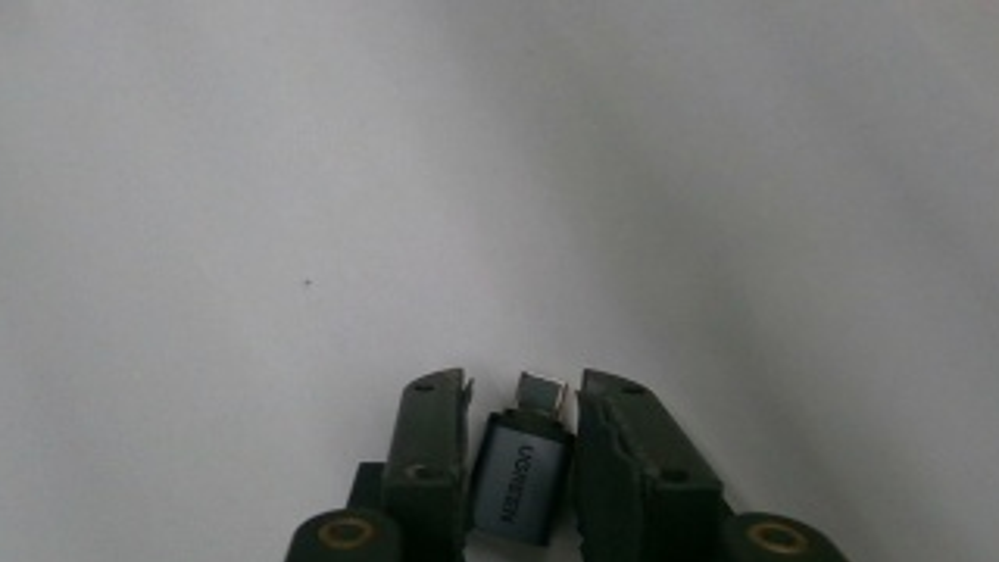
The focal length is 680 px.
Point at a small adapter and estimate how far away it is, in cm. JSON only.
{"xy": [522, 460], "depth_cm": 10.2}
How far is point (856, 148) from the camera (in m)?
0.125
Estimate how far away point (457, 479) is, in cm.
7.1
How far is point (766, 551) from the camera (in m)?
0.063
